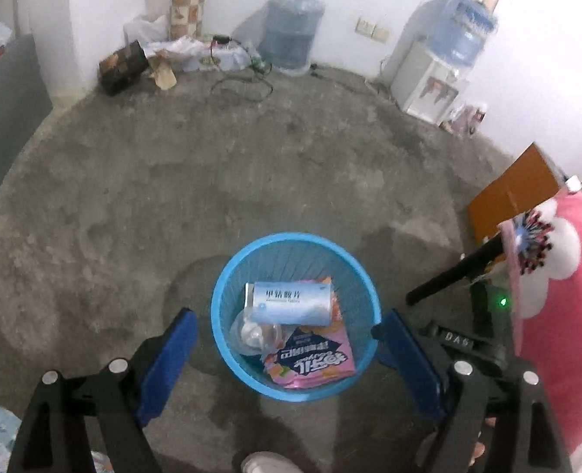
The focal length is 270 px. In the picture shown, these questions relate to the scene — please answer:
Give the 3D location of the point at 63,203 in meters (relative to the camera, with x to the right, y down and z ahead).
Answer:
(-0.658, -0.101, 0.559)

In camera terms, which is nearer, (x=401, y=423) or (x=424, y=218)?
(x=401, y=423)

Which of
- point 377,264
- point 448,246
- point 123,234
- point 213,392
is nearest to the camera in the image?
point 213,392

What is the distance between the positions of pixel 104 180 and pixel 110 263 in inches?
10.59

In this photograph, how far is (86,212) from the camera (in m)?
0.570

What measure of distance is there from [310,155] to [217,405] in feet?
2.469

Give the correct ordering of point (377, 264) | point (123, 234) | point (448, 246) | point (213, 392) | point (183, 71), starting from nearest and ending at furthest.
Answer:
point (213, 392)
point (123, 234)
point (377, 264)
point (448, 246)
point (183, 71)

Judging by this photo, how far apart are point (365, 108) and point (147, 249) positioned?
1053mm

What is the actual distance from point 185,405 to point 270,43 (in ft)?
4.462

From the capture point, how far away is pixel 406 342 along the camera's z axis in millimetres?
92

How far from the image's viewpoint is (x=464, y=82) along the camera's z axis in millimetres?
966

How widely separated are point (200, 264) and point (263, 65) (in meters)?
0.948

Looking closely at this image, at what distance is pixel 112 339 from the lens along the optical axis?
0.456m

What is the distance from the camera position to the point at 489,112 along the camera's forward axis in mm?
1249

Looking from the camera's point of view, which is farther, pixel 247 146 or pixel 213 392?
pixel 247 146

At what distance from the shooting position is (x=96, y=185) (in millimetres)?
611

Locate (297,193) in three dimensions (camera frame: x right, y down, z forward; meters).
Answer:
(0.018, -0.120, 0.749)

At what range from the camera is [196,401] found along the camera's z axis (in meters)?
0.450

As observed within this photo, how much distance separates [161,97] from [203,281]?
741mm

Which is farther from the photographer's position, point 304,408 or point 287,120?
point 287,120

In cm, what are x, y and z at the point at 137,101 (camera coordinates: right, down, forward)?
(-58.4, -52.0, 80.0)

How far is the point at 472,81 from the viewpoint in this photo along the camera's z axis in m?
1.097

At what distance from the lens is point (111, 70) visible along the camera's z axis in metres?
0.716
